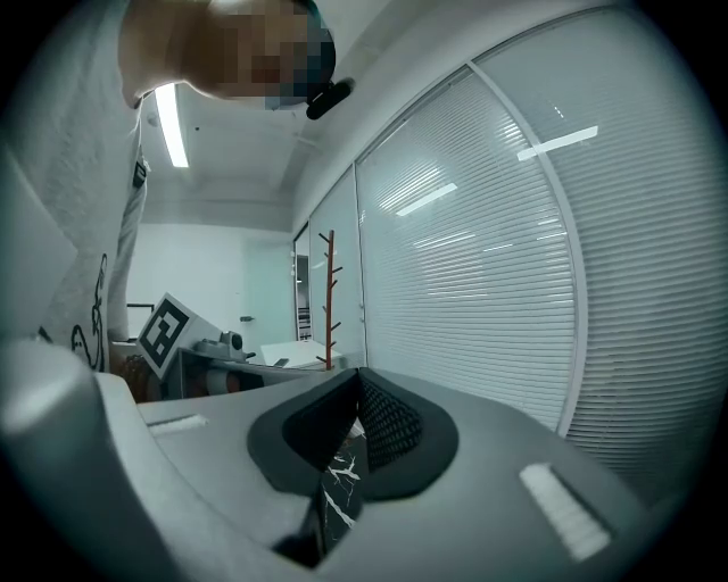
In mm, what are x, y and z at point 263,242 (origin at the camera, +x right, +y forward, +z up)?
(-1972, 3038, 893)

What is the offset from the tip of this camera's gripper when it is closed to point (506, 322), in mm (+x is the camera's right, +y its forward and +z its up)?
(542, 424, -75)

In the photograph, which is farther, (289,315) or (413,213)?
(289,315)

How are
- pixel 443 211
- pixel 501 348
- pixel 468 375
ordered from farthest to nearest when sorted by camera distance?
pixel 443 211
pixel 468 375
pixel 501 348

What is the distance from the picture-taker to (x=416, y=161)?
85.4 centimetres

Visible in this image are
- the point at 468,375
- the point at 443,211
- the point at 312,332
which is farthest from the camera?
the point at 312,332

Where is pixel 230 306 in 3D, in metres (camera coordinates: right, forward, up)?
(-2.366, 2.594, -0.324)

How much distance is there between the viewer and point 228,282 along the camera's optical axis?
2.618m

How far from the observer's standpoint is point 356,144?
1378 mm

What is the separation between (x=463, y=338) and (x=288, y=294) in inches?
124.99

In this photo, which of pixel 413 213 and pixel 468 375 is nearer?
pixel 468 375

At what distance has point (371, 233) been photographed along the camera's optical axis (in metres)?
1.208

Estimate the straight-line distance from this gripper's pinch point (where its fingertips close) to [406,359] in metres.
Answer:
0.937

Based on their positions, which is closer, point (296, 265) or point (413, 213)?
point (413, 213)

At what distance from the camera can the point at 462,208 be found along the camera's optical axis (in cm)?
66.8

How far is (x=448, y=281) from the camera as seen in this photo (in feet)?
2.425

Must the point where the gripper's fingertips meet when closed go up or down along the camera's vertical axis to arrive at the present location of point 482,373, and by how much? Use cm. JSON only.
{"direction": "down", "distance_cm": 30.2}

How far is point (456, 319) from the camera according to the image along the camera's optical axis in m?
0.705

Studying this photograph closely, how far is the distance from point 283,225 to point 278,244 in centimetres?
45.3

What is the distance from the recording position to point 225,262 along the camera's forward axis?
2620 mm

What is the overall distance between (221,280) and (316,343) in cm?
217.8

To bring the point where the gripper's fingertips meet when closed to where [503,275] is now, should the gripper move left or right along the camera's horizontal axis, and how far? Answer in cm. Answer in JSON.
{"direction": "right", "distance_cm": 53.4}

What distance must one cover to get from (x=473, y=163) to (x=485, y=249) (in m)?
0.407

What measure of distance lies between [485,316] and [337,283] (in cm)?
127.4

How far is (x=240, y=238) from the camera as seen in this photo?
280.2 centimetres

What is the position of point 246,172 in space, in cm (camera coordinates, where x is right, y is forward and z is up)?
(-226.1, 255.2, 223.4)

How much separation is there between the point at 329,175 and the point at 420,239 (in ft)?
5.415
